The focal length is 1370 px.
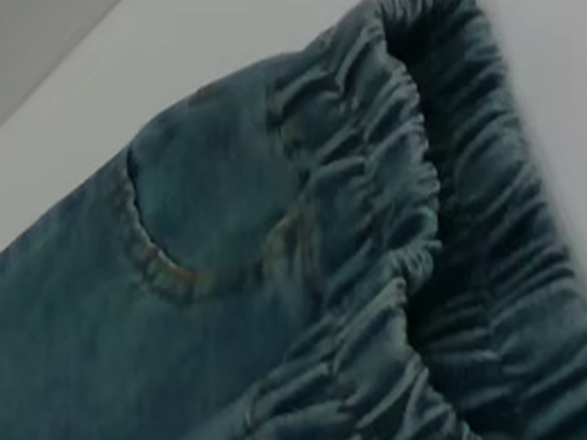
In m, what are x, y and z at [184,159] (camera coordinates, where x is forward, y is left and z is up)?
(0.377, 0.030, 0.017)

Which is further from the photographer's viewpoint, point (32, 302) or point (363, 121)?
point (32, 302)

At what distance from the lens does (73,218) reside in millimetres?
422

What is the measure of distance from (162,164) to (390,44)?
0.315ft

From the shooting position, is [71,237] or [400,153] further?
[71,237]

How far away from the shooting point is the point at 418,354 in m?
0.275

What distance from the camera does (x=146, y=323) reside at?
37.4 cm

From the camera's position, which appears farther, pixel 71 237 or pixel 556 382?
pixel 71 237

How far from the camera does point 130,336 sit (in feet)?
1.238

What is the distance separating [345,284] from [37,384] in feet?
0.477

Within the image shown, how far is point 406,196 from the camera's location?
0.289m

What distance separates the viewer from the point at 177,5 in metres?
0.452

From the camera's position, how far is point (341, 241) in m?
0.304

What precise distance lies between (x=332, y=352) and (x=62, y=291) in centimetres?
16.5

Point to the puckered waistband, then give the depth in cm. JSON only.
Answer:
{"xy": [431, 434], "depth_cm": 25.5}

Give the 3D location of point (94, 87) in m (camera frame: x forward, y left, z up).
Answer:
(0.477, 0.070, 0.047)

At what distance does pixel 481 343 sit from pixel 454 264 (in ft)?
0.086

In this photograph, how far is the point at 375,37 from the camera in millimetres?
304
